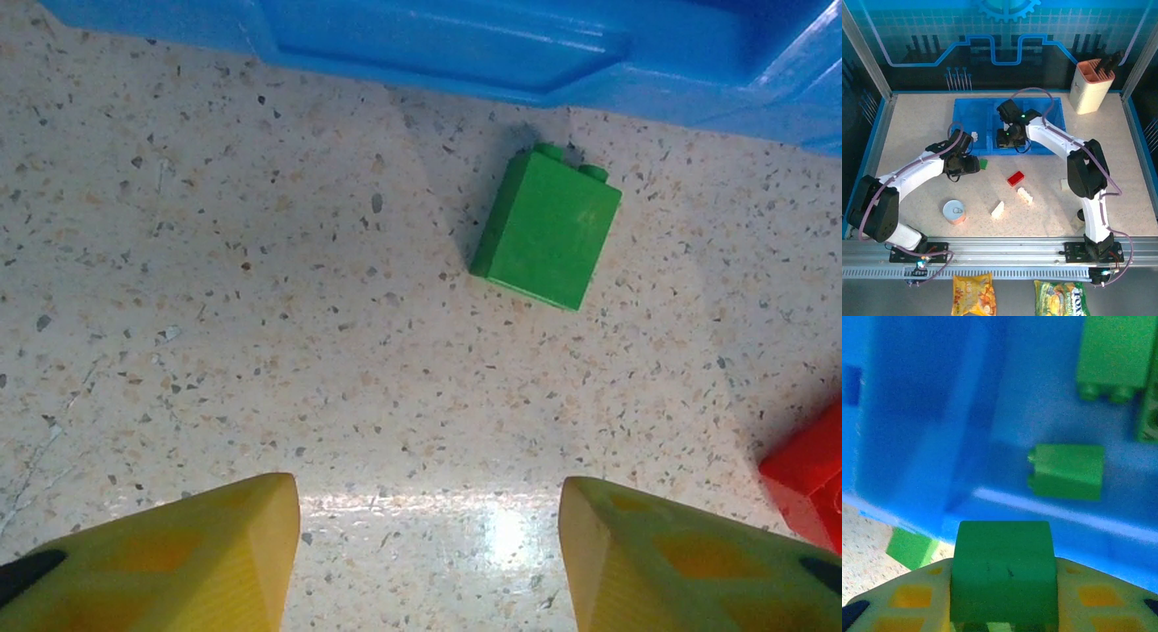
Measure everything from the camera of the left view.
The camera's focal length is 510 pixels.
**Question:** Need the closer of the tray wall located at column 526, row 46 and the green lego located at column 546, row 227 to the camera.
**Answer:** The tray wall is nearer.

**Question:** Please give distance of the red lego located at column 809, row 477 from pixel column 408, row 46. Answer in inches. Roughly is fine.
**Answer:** Straight line: 8 in.

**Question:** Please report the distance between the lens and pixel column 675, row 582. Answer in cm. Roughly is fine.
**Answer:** It's roughly 6 cm from the lens.

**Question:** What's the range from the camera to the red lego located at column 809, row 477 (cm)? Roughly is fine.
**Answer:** Close to 18 cm.

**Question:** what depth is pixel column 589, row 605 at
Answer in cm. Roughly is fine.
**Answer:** That's 8 cm.

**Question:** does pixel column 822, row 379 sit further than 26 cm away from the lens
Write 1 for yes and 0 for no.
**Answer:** 0

